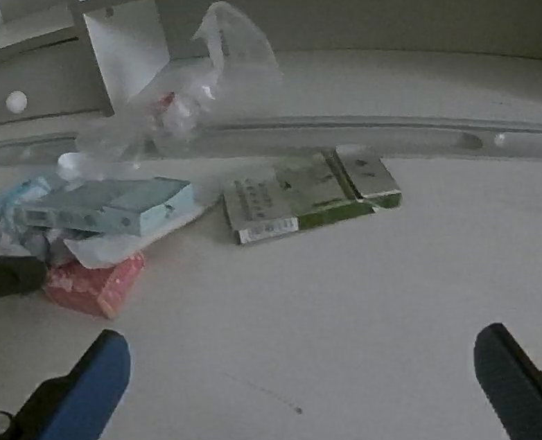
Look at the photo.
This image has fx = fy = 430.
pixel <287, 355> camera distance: 18.0 cm
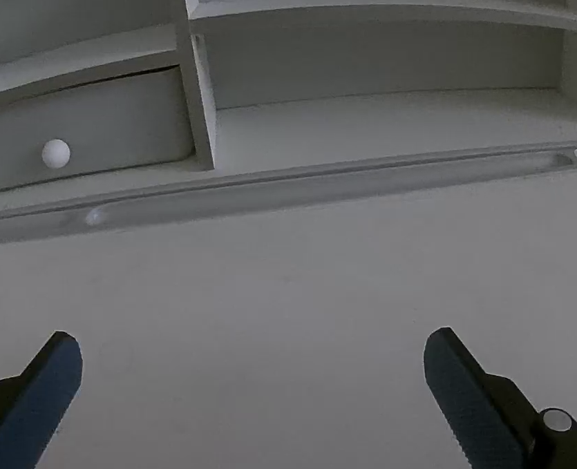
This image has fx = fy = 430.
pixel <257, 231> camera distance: 26.7 cm
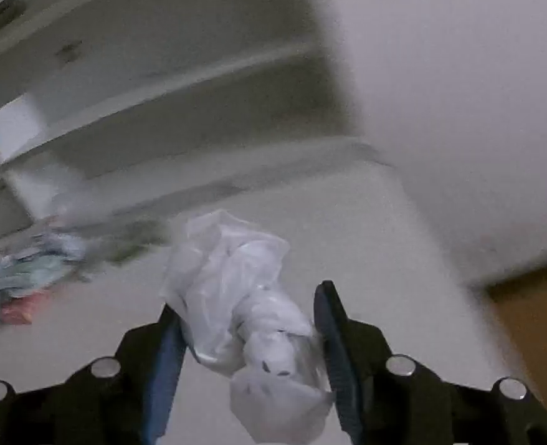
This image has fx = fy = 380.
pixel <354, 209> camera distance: 32.1 cm
